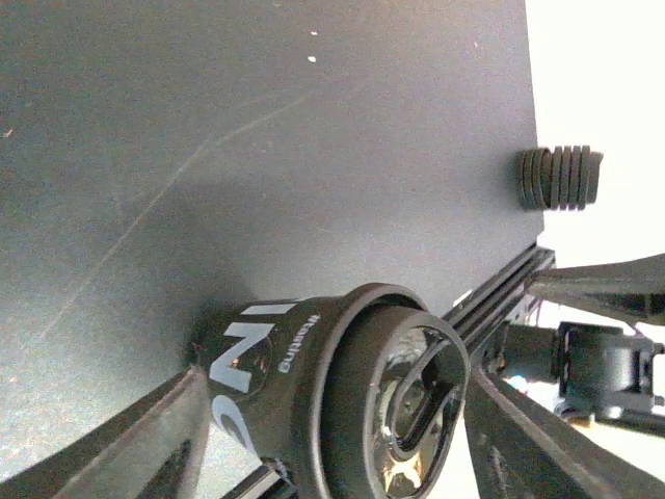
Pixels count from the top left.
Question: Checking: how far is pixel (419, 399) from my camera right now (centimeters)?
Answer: 16 cm.

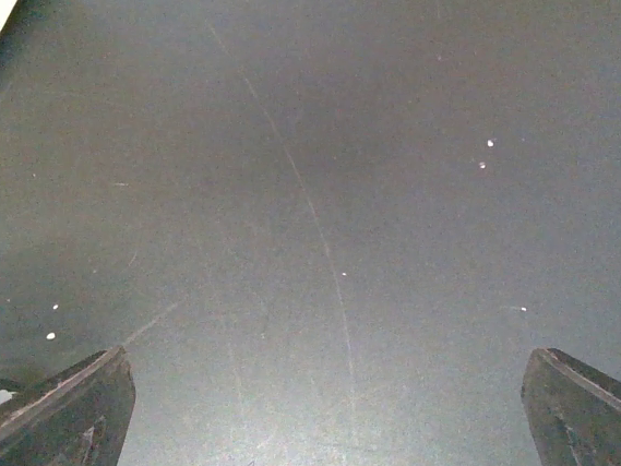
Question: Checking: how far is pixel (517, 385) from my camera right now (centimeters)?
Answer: 23 cm.

